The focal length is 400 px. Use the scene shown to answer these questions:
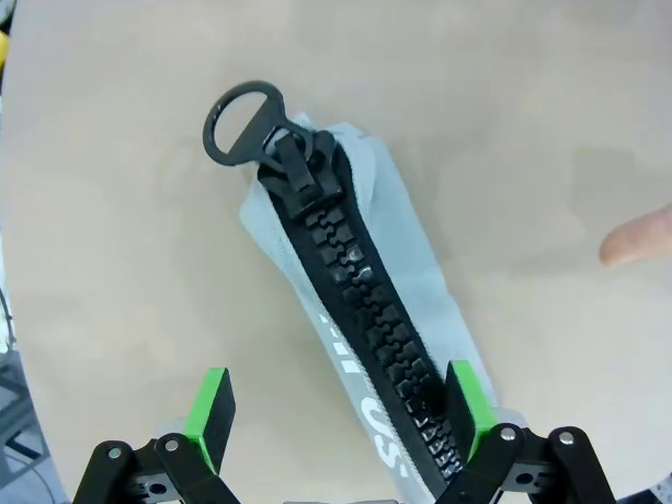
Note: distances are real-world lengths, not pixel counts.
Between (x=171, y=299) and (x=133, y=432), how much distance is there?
0.115m

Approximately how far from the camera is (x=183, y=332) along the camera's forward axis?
0.774 feet

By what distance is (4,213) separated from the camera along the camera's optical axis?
0.231 metres

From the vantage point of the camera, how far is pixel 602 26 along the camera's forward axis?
0.202 meters

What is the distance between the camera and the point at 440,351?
9.05 inches

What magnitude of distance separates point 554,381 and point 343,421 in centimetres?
14.6

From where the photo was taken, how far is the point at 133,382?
242 mm

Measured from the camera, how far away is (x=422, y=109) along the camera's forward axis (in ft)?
0.706

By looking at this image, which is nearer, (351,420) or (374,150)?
(374,150)

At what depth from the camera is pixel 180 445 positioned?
89mm

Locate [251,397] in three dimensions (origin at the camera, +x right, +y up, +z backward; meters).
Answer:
(-0.054, -0.093, -0.240)

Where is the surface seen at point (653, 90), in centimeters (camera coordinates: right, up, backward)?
(23.1, 11.9, -20.5)

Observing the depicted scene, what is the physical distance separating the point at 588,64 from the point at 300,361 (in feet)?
0.889

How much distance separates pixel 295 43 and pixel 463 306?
0.608 ft

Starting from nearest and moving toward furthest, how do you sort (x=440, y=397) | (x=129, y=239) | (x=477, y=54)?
(x=440, y=397), (x=477, y=54), (x=129, y=239)

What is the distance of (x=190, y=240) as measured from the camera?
22.9 cm

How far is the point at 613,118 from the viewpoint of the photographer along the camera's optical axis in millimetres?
210

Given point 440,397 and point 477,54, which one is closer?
point 440,397

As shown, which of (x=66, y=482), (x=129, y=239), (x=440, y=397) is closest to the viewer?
(x=440, y=397)

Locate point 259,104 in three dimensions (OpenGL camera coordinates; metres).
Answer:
(-0.044, 0.085, -0.217)

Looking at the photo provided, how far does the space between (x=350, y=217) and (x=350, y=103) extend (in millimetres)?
105

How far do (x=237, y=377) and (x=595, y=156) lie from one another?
10.69 inches
